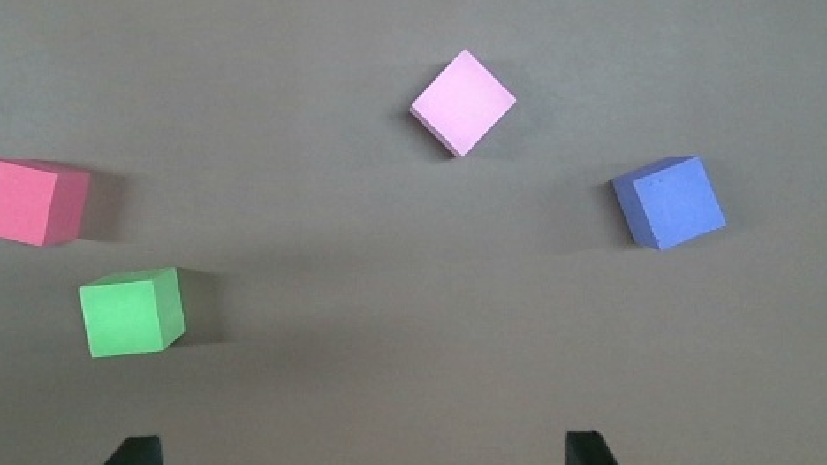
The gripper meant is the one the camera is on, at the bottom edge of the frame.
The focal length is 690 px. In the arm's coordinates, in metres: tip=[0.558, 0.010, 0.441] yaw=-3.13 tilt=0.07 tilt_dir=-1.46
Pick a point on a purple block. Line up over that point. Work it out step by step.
Purple block: at (668, 204)
Where the gripper would land: (399, 238)
Offset right in the image ≈ 0.216 m
Offset up in the image ≈ 0.031 m
Image right, in the arm's axes = (cos(yaw), sin(yaw)) = (cos(-3.13), sin(-3.13)) = (-1.000, -0.012)
Image up, in the arm's axes = (-sin(yaw), cos(yaw)) = (0.012, -1.000)
Move = offset right × image right + offset up × image up = 0.216 × (-1.000, -0.012) + 0.031 × (0.012, -1.000) = (-0.216, -0.034) m
Target = tip + move = (0.558, 0.010) + (-0.216, -0.034) = (0.342, -0.024) m
Distance to move = √((-0.216)² + (-0.034)²) = 0.219 m
Lined up to begin with (within 0.02 m)? 0.219 ≥ 0.02, so no
